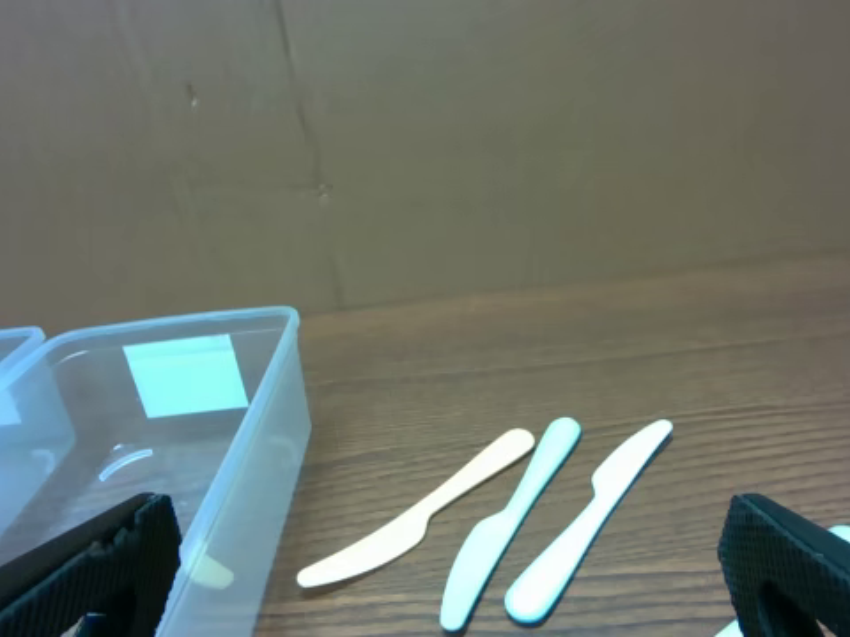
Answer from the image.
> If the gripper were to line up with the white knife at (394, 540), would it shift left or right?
Easy: left.
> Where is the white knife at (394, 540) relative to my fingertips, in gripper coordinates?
Move 2.8cm to the left, 18.4cm down and 17.5cm forward.
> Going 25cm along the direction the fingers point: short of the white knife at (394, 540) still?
no
